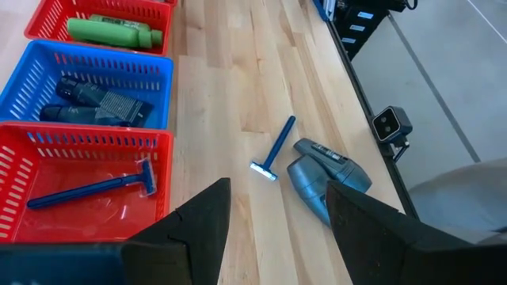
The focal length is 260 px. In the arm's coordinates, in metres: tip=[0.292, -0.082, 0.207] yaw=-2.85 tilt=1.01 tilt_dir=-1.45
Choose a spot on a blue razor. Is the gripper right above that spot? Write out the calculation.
Blue razor: at (273, 149)
Where the gripper would land: (214, 274)
Gap right in the picture ≈ 0.063 m
Gap up in the picture ≈ 0.155 m
Picture right, in the arm's axes = (cos(yaw), sin(yaw)) = (cos(-2.85), sin(-2.85)) = (-0.958, -0.287)
Picture up, in the arm's axes = (-sin(yaw), cos(yaw)) = (0.287, -0.958)
Move = gap right * picture right + gap up * picture up = 0.063 * (-0.958, -0.287) + 0.155 * (0.287, -0.958) = (-0.016, -0.167) m
Target = tip + move = (0.292, -0.082) + (-0.016, -0.167) = (0.276, -0.249) m
Length of the move = sqrt((-0.016)^2 + (-0.167)^2) = 0.168 m
Lined up (within 0.02 m)? 0.168 >= 0.02, so no
